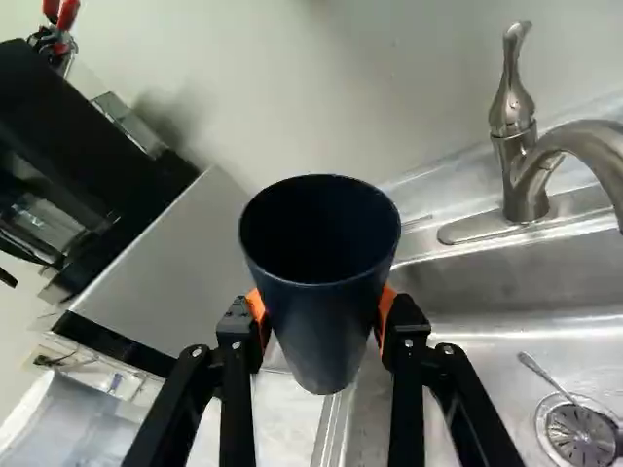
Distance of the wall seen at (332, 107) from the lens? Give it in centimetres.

42.1 centimetres

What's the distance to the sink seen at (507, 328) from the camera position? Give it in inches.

17.8 inches

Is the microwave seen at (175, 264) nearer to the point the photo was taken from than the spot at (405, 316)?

no

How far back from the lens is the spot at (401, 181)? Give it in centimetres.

47.2 centimetres

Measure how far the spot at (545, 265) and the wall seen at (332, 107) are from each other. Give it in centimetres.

43.7 centimetres

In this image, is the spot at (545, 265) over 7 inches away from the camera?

yes

